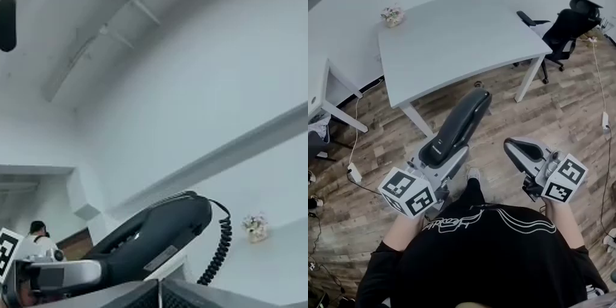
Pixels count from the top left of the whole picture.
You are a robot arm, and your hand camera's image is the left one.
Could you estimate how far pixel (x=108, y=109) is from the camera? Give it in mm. 2118 millimetres
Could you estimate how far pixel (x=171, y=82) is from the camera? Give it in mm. 1643 millimetres
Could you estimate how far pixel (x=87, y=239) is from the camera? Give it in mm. 2396 millimetres
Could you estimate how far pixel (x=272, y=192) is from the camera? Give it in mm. 1158 millimetres
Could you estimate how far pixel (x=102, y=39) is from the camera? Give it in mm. 1857 millimetres
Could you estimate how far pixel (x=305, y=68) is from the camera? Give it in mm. 1005 millimetres
